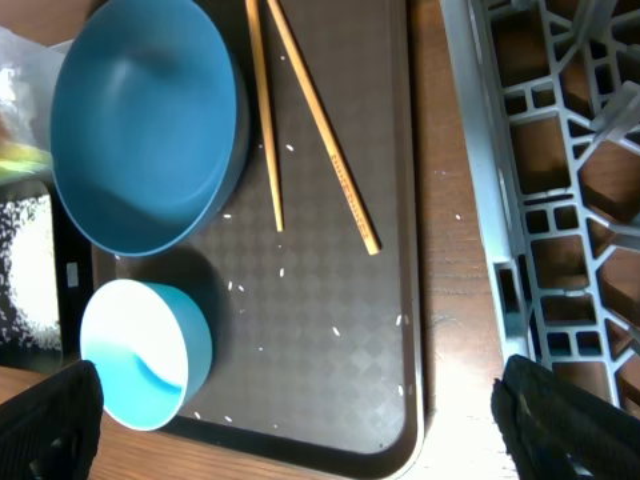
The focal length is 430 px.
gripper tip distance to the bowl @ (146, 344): 330 millimetres
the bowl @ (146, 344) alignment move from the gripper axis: left 134 millimetres; down 179 millimetres
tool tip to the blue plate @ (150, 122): 335 millimetres
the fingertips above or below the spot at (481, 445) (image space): above
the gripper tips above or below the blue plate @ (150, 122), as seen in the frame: below
